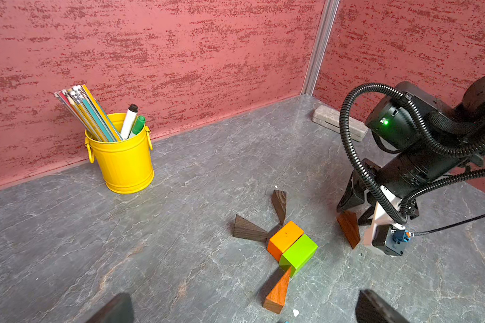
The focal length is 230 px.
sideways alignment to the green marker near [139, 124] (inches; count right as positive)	-7
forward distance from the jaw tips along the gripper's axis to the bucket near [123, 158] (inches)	12
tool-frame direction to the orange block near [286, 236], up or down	down
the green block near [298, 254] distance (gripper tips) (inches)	12
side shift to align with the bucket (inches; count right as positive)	-8
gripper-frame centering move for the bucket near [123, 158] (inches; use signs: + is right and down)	[-8, 3]
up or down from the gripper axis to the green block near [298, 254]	down
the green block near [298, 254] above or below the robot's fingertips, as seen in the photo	above
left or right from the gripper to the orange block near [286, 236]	right
